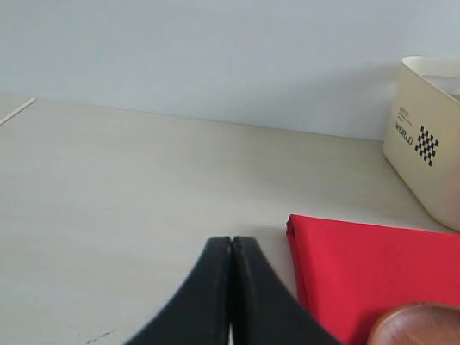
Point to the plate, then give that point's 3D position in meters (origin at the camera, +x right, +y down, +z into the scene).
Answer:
(438, 342), at (0.150, 0.122, 0.312)

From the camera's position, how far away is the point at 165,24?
1.916 ft

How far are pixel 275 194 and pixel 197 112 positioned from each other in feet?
0.738

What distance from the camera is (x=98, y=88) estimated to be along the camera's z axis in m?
0.645

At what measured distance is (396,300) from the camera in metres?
0.341

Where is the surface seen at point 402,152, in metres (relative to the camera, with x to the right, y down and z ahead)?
(0.223, -0.026, 0.550)

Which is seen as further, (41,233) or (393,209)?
(393,209)

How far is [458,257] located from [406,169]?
0.164 metres

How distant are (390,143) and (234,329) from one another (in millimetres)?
548

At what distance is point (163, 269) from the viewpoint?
0.371m

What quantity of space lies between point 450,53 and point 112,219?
490 mm

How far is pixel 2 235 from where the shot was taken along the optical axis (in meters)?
0.390

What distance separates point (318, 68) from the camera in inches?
23.62

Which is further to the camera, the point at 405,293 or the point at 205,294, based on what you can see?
the point at 405,293

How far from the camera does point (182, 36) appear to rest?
1.939 ft

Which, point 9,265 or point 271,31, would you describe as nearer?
point 9,265

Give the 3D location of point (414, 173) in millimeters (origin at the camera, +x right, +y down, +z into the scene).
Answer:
(223, 1, 516)

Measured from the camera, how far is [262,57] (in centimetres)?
59.8
